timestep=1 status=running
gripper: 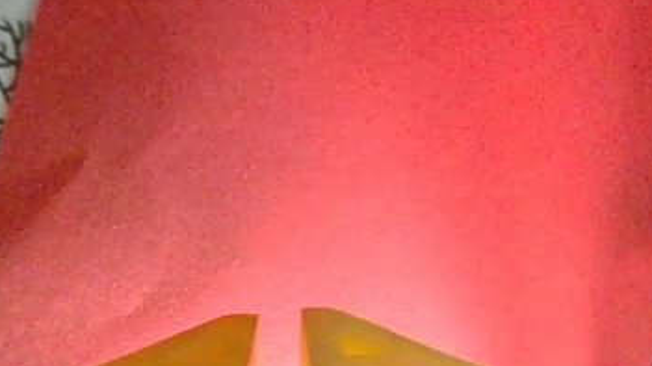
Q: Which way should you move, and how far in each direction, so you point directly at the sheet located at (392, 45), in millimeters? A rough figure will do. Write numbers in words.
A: Right fifteen millimetres, up thirty-three millimetres
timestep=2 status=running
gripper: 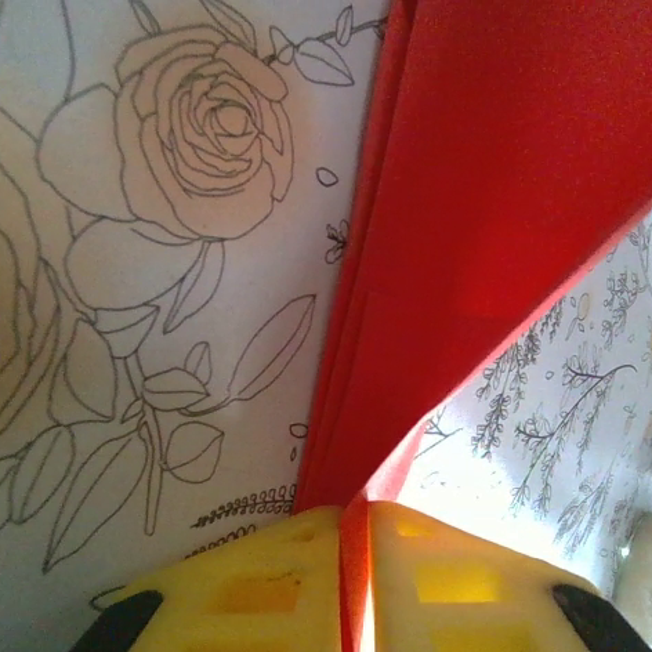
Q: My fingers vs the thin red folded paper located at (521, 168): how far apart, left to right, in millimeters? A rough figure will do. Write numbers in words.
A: Right twenty-six millimetres
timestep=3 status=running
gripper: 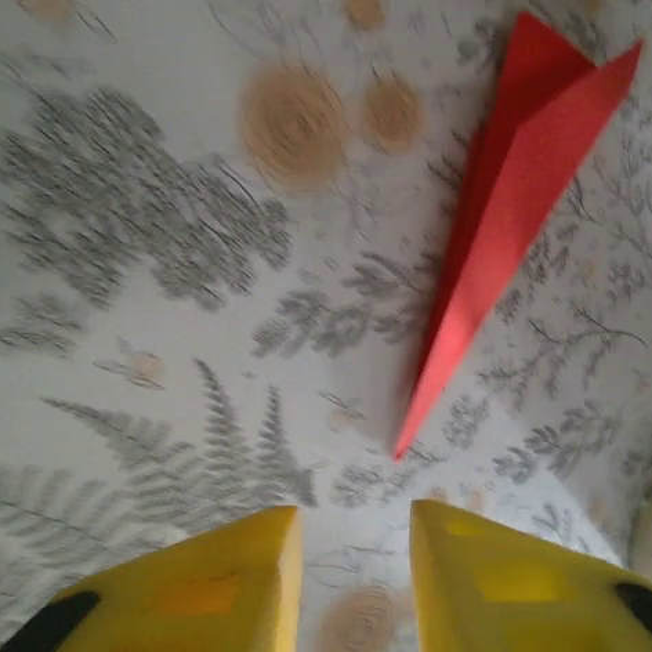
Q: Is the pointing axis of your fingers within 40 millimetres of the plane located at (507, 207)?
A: No
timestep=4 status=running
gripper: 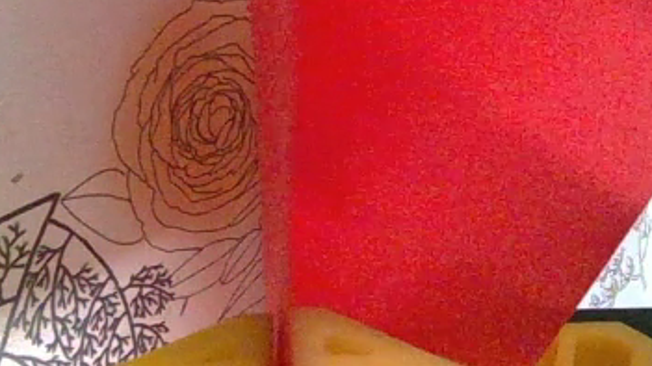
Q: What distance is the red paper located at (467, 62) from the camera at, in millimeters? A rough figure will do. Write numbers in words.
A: One hundred six millimetres
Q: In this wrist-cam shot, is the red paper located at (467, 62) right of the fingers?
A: Yes
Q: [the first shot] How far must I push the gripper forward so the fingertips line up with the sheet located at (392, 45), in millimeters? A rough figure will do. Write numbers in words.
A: Twenty-three millimetres
